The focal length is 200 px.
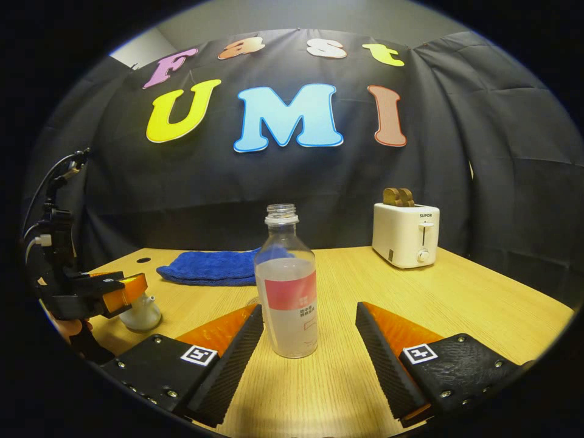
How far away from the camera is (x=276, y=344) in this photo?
0.547 feet

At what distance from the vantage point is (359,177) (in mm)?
589

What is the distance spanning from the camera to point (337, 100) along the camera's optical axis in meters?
0.556

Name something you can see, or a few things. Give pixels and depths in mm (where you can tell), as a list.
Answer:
- white toaster (406, 235): 362 mm
- water bottle (286, 286)

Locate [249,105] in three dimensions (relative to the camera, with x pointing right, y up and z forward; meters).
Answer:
(-0.157, 0.449, 0.566)

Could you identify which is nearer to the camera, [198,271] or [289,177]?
[198,271]

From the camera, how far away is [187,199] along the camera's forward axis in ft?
2.026

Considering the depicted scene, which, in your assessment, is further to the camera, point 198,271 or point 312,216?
point 312,216

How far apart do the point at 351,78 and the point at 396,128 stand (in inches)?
11.41

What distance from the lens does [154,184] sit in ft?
1.964

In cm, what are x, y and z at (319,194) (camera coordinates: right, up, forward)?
(8.4, 8.6, 60.4)

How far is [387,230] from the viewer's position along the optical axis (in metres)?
0.436

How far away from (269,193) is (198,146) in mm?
326

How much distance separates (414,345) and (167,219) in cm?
78.3

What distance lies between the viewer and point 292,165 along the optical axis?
593 mm

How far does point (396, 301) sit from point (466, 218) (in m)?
0.619

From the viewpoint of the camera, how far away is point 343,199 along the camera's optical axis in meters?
0.603
